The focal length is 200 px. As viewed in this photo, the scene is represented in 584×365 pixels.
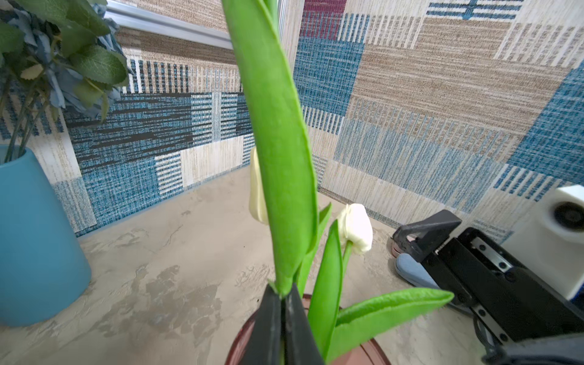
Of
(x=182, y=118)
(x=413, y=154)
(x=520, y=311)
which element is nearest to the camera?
(x=520, y=311)

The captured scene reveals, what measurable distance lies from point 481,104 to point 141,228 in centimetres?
82.4

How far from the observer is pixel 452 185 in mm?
555

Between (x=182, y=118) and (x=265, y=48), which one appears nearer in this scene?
(x=265, y=48)

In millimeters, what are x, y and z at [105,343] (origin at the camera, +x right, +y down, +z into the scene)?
(-237, 214, 277)

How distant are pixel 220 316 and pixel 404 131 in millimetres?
611

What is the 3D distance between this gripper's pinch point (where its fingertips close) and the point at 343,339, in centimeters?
7.1

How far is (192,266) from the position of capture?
15.58 inches

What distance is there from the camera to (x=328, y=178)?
2.495 ft

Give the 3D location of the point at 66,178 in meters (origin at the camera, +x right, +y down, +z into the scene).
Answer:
(-0.409, 0.005, 0.389)

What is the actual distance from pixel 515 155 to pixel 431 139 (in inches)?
6.42

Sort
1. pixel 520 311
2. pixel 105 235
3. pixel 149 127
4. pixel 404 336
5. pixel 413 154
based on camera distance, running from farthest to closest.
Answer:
pixel 413 154
pixel 149 127
pixel 105 235
pixel 404 336
pixel 520 311

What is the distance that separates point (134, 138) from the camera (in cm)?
46.6

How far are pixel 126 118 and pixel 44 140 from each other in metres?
0.130

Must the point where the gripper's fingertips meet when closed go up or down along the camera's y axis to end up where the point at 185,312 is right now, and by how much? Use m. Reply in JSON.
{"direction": "down", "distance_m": 0.153}

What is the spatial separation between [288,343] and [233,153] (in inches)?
28.60

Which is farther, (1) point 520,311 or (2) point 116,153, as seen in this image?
(2) point 116,153

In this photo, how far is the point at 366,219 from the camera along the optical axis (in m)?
0.182

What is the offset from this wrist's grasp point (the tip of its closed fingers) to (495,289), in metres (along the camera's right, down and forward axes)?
(0.203, 0.049, 0.098)

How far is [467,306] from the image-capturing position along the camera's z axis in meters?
0.208

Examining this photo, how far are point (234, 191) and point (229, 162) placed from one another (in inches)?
5.96

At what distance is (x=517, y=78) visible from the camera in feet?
1.428

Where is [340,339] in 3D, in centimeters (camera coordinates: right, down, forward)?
(3.8, 9.7, 12.9)

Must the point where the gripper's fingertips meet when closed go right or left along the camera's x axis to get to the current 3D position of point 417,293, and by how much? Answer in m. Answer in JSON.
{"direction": "right", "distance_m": 0.090}

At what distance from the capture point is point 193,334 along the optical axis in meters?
0.304

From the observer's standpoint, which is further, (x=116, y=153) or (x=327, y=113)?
(x=327, y=113)

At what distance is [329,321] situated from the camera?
0.430 feet
